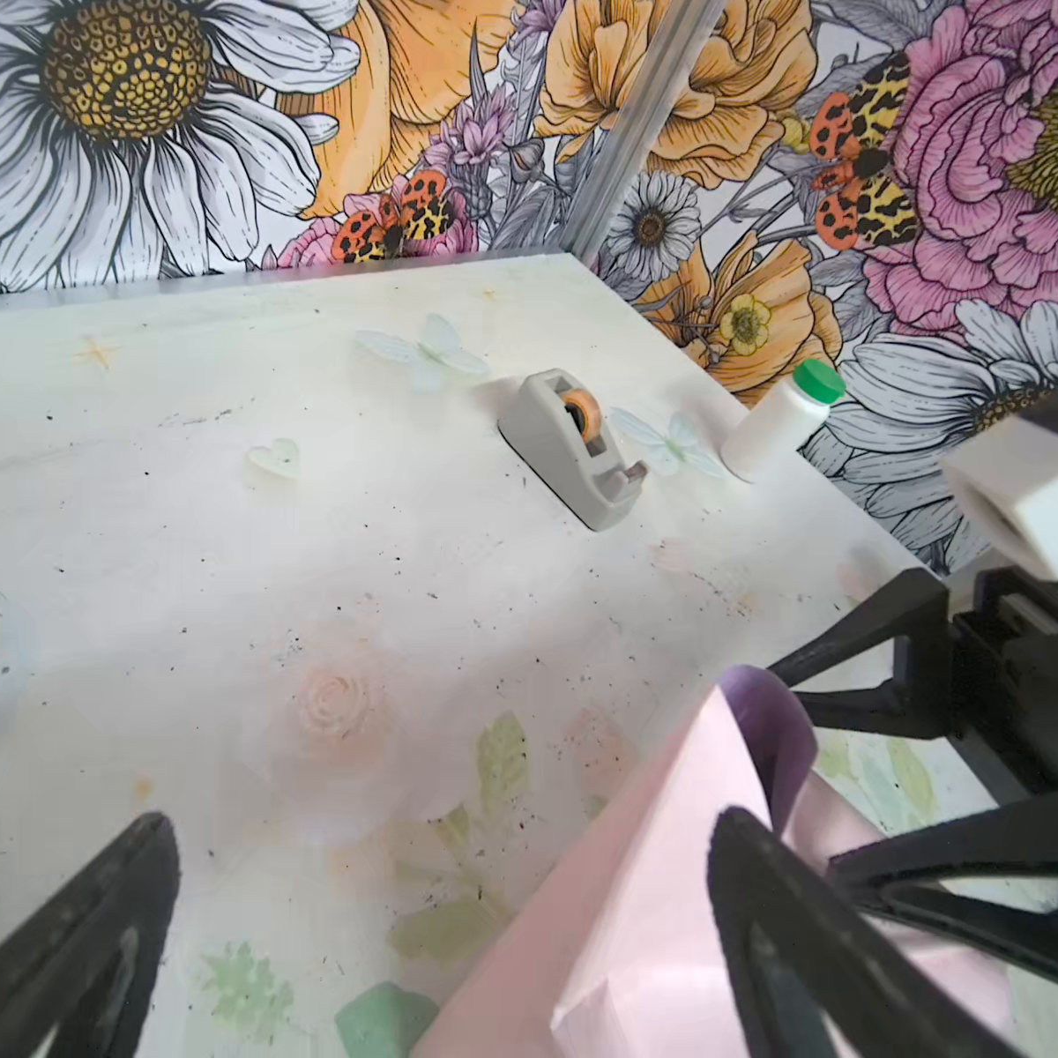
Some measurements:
**The grey tape dispenser located at (553, 431): how long (centimeters)?**
11.9 centimetres

**How wide must the gripper open to fit around the grey tape dispenser located at (553, 431) (centimeters)?**
6.0 centimetres

**Measure how far the grey tape dispenser located at (553, 431) and the white bottle located at (794, 406) are from each other. In centimeters, please.**
22.8 centimetres

